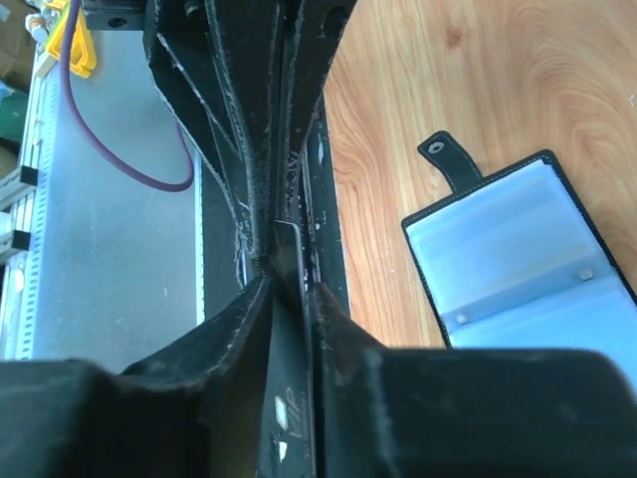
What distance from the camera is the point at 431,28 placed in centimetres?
33.0

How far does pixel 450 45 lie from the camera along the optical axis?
1.043 feet

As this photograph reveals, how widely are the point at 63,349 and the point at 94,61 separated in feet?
1.419

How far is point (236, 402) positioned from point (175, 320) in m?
0.370

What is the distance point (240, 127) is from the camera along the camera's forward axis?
120 millimetres

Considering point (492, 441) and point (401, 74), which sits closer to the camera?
point (492, 441)

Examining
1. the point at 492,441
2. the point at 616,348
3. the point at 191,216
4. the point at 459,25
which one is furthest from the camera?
the point at 191,216

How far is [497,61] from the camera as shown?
29.6 cm

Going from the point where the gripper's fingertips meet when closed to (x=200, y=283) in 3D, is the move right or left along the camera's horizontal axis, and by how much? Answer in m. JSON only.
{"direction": "left", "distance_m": 0.104}

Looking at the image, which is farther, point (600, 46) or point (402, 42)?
point (402, 42)

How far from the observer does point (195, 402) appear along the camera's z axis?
49 mm

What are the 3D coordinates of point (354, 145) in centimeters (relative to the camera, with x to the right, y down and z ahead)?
(2.9, -7.5, 34.7)

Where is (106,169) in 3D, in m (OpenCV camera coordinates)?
(-0.284, -0.093, 0.562)

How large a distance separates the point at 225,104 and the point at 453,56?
24.2cm

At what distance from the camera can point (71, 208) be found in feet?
1.954

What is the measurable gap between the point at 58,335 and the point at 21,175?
297 millimetres

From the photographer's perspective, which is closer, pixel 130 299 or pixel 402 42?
pixel 402 42

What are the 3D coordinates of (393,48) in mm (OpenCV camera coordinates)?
(61, -155, 346)

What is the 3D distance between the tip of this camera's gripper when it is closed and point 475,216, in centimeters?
17.0

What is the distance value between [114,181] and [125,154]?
1.48 inches

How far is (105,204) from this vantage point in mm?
544

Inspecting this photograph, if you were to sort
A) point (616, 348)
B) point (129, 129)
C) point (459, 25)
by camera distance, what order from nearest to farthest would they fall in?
1. point (616, 348)
2. point (459, 25)
3. point (129, 129)

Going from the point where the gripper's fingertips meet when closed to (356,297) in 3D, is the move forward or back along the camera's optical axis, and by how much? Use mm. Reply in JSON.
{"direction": "forward", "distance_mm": 169}

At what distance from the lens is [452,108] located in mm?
307

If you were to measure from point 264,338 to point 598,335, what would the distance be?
19.4 cm

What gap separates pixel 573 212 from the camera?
0.245m

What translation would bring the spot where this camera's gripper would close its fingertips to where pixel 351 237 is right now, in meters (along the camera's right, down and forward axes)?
(0.036, -0.018, 0.181)
